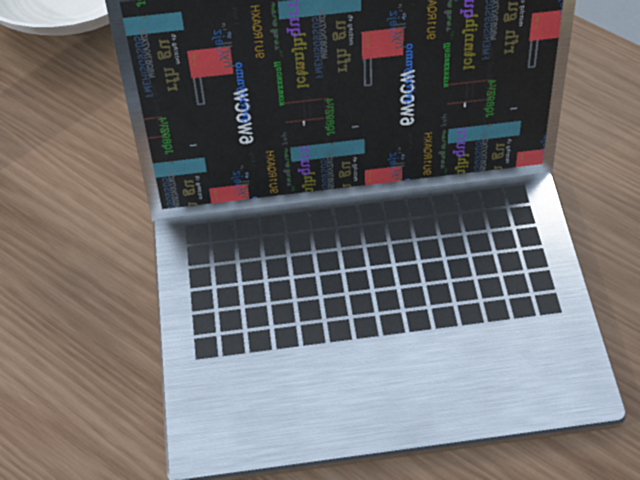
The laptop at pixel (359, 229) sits 29.1 inches from the camera.
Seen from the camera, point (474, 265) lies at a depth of 28.4 inches.
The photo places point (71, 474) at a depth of 25.8 inches.
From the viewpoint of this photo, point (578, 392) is 26.4 inches away.
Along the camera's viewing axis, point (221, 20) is 25.3 inches out.
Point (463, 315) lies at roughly 27.6 inches from the camera.
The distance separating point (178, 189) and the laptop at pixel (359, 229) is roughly 5.5 inches.
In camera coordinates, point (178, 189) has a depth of 28.7 inches.
